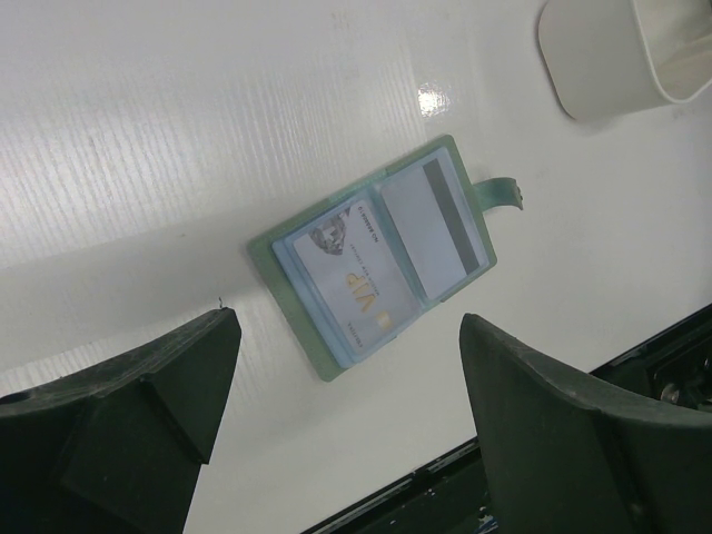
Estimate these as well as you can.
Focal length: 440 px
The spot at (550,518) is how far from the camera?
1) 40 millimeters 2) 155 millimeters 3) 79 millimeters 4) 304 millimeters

3)

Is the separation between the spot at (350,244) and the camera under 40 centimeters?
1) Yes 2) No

1)

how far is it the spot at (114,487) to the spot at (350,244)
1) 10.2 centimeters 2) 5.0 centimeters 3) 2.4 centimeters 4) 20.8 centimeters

4)

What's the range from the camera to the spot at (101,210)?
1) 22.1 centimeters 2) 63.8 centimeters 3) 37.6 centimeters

1)

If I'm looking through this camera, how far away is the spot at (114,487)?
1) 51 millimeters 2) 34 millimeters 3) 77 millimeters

3)

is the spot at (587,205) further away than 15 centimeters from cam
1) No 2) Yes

2)

